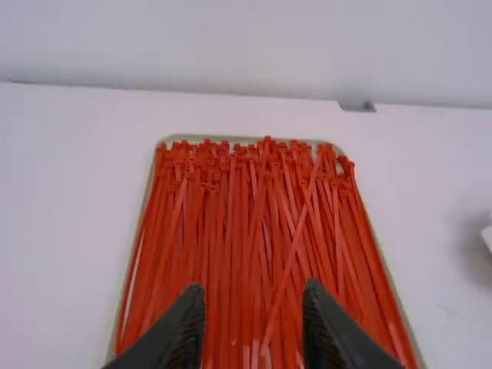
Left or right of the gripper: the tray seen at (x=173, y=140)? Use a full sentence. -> The side of the gripper that the tray seen at (x=173, y=140) is on is the left.
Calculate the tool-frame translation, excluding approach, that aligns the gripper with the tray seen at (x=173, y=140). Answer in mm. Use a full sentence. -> To center the tray seen at (x=173, y=140) on the tool axis, the gripper moves 110 millimeters left and 52 millimeters down.
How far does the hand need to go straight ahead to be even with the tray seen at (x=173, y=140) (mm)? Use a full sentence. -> Moving straight along its axis, the tool tip reaches the level of the tray seen at (x=173, y=140) after 333 millimeters.
